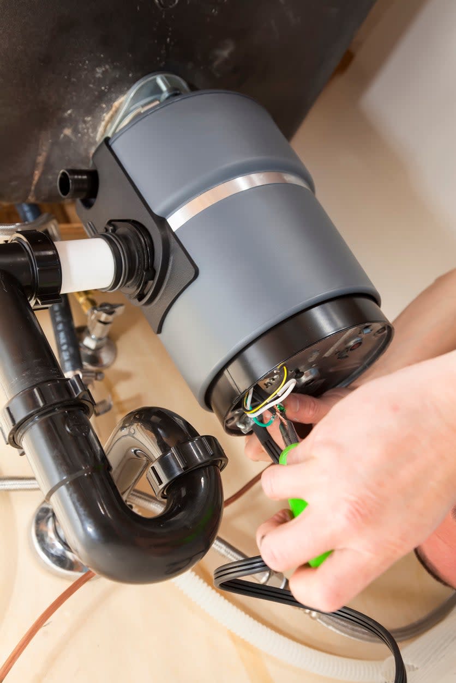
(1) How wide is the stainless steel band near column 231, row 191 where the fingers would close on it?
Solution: approx. 1.3 cm
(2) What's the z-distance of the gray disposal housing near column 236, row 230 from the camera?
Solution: approx. 66.7 cm
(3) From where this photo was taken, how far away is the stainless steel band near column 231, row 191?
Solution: approx. 68.1 cm
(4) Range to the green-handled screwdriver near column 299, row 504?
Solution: approx. 61.3 cm
